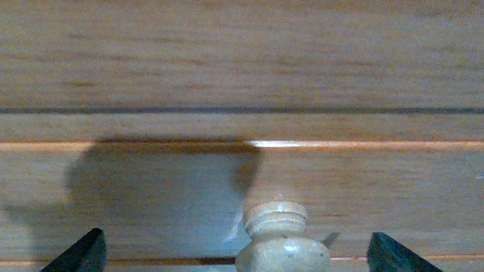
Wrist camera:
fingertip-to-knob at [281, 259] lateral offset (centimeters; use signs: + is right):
+1.1
